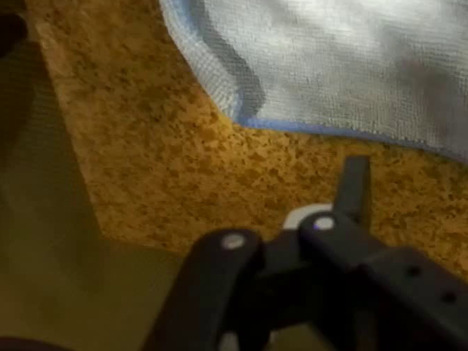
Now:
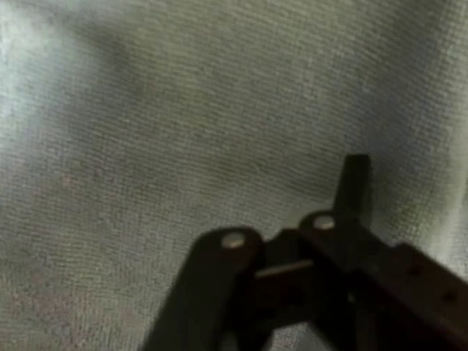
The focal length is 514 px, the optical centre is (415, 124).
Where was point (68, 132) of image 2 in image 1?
out of view
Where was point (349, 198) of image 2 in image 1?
on the gripper
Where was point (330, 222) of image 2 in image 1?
on the gripper
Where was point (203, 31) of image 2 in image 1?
out of view
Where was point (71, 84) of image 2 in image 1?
out of view
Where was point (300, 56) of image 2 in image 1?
out of view
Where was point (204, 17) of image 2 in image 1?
out of view
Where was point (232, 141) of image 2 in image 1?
out of view
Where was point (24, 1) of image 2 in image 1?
out of view
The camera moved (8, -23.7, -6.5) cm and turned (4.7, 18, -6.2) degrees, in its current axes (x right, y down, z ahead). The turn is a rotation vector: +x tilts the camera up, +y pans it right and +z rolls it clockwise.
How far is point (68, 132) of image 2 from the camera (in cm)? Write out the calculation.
In image 1: out of view, so can't triangulate
Estimated depth: about 16.0 cm
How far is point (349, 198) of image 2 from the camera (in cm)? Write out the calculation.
In image 1: it moves with the camera, so can't triangulate
Estimated depth: about 12.8 cm
